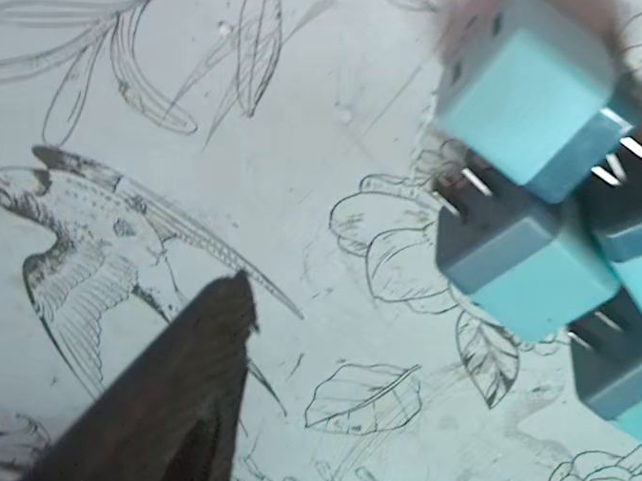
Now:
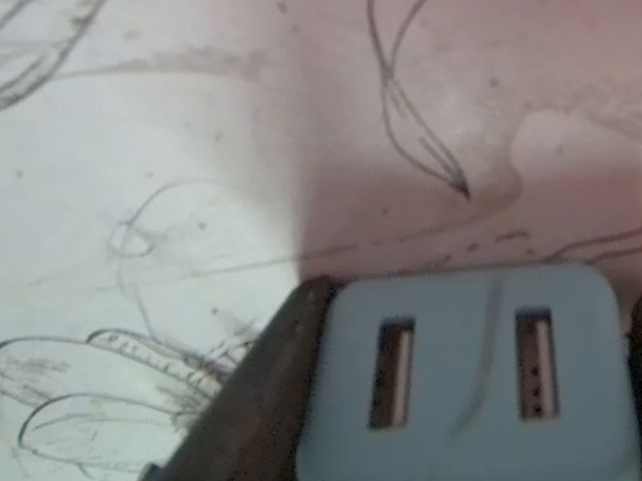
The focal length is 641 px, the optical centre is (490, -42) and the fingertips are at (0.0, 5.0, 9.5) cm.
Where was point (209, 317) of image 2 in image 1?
[396, 145]
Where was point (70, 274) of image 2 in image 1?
[333, 147]
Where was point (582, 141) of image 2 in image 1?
out of view
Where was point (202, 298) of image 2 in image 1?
[386, 133]
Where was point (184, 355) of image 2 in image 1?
[402, 179]
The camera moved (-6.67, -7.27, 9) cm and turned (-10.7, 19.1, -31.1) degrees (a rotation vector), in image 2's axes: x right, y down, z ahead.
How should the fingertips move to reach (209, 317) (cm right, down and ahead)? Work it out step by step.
In image 1: (396, 145)
Lens distortion: small
Corrected for the turn = (396, 145) rotated by (10.7, -19.1, 31.1) degrees = (110, -102)
Disparity in y = -102 - 317 = -419 px
Pixels from centre = -102 - (-42) = -60 px
Depth = (focal length * move down - pixels from centre * move ahead) / disparity = (641 * (-7.27) - (-60) * 9) / (-419) = (-4660.07 - (-540)) / (-419) = -4120.07 / (-419) = 9.8 cm
Right of the camera ~ -4.3 cm
Down from the camera ~ 5.2 cm
Offset = (right, down, depth) - fingertips = (-4.3, 5.2, 9.8) - (0.0, 5.0, 9.5) = (-4.3, 0.2, 0.3) cm
Between the fingers? maybe
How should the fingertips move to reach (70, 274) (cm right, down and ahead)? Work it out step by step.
In image 1: (333, 147)
Lens distortion: small
Corrected for the turn = (333, 147) rotated by (10.7, -19.1, 31.1) degrees = (35, -137)
Disparity in y = -137 - 274 = -411 px
Pixels from centre = -137 - (-42) = -95 px
Depth = (focal length * move down - pixels from centre * move ahead) / disparity = (641 * (-7.27) - (-95) * 9) / (-411) = (-4660.07 - (-855)) / (-411) = -3805.07 / (-411) = 9.3 cm
Right of the camera ~ -6.0 cm
Down from the camera ~ 4.3 cm
Offset = (right, down, depth) - fingertips = (-6.0, 4.3, 9.3) - (0.0, 5.0, 9.5) = (-6.0, -0.7, -0.2) cm
Between the fingers? no
